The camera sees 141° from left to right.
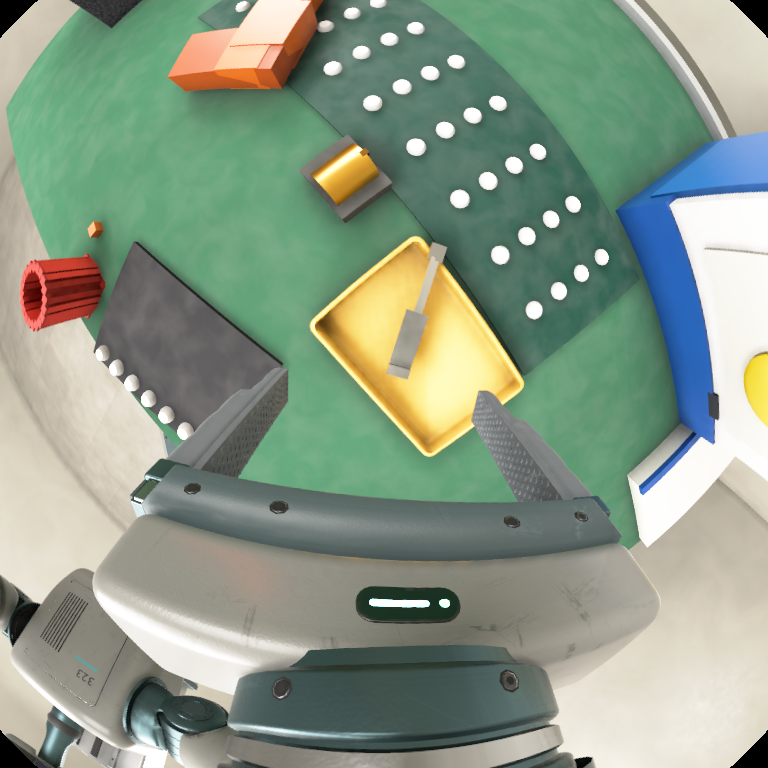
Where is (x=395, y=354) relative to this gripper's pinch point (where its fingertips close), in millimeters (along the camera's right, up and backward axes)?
(12, 37, -92)

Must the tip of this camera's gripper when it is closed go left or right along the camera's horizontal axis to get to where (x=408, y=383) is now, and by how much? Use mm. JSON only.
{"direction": "right", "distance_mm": 28}

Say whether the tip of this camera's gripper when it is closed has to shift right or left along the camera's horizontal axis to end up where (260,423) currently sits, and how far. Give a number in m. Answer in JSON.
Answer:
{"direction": "left", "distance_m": 0.063}

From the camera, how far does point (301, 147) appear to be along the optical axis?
0.840 feet

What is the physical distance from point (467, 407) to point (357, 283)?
18.7 centimetres

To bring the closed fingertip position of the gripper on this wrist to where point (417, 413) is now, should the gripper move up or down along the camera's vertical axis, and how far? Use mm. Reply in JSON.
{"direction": "down", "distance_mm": 26}

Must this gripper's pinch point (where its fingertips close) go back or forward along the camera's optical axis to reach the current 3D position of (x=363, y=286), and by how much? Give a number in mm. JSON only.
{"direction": "forward", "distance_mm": 98}

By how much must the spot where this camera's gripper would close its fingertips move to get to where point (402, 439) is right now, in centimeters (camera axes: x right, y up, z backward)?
(2.3, -5.9, -16.2)

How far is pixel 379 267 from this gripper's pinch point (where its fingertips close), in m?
0.137

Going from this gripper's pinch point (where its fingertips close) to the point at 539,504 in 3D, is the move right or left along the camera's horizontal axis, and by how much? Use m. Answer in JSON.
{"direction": "right", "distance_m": 0.046}

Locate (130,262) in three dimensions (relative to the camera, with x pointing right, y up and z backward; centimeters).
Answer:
(-31.8, 15.3, -27.9)

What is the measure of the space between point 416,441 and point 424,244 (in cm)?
20.7

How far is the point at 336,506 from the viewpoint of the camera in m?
0.071

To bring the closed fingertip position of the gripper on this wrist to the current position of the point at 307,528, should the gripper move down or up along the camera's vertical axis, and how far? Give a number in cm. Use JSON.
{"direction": "down", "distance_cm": 2.4}

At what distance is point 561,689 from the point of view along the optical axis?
3.120ft

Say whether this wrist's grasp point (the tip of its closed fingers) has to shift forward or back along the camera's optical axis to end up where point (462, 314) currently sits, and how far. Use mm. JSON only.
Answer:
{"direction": "forward", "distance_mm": 109}

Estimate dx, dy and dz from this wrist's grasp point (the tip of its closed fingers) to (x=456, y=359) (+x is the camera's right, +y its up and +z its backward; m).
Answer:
(0.080, 0.035, -0.126)

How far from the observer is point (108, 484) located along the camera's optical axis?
1.303 m

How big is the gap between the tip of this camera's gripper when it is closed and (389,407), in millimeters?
130

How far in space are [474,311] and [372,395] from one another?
13.4 cm
